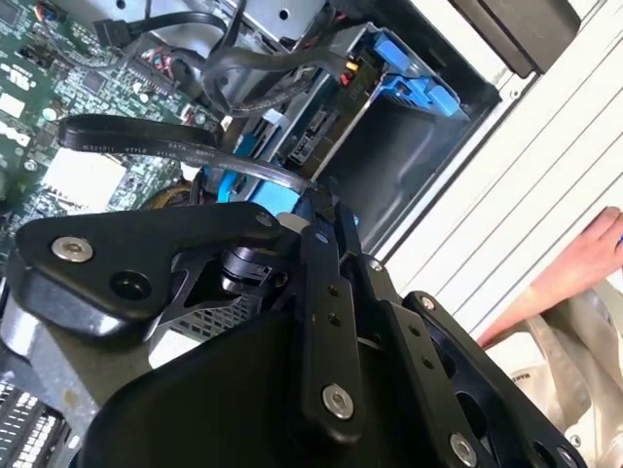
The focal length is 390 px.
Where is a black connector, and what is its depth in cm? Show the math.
Position in the image: (113, 33)
Edges: (97, 38), (129, 27)
Apparent size = √((129 - 97)² + (38 - 27)²) = 34 px
True size ≈ 2.0 cm
Depth = focal length · true size / apparent size = 390 · 2.0 / 34 = 22.9 cm
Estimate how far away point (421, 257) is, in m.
0.40
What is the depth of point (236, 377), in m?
0.07
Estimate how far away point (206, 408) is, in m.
0.06
